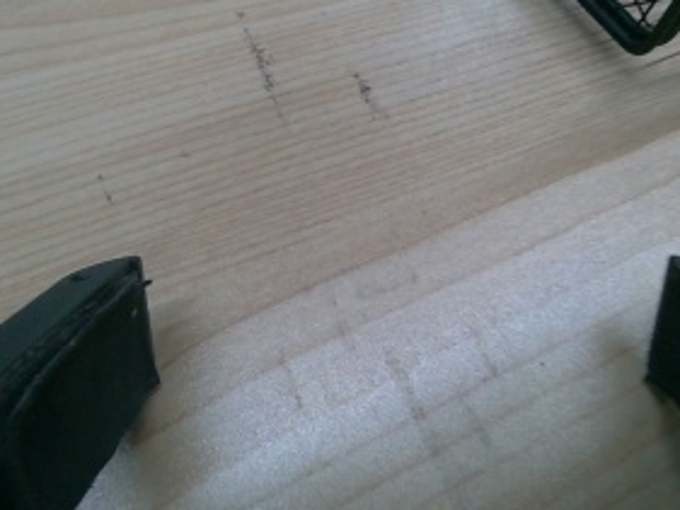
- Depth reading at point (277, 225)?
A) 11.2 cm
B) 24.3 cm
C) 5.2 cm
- A
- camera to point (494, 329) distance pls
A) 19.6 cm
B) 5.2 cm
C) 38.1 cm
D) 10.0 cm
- D
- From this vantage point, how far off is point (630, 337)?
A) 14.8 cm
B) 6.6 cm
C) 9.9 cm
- C
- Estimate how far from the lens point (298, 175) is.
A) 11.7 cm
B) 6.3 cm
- A
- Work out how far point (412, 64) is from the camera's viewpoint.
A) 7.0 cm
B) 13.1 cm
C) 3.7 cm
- B
